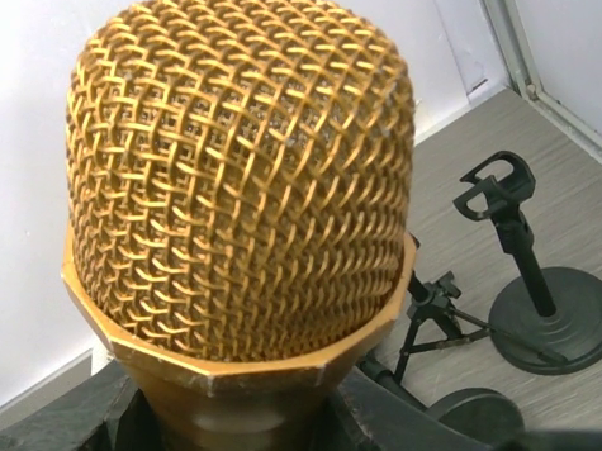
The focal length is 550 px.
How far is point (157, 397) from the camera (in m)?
0.09
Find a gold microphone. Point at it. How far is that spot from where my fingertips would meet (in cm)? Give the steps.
Where the fingertips would meet: at (235, 345), depth ≈ 14.9 cm
Gold microphone: at (240, 254), depth ≈ 6.9 cm
Ahead = object depth - fingertip depth = 6.9 - 14.9 = -8.0 cm
Right of the fingertips ≈ 0.2 cm
Down from the fingertips ≈ -2.1 cm
Total distance = sqrt(ahead^2 + right^2 + down^2) = sqrt((-8.0)^2 + 0.2^2 + (-2.1)^2) = 8.3 cm
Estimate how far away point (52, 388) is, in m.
0.99
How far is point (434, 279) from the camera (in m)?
0.63
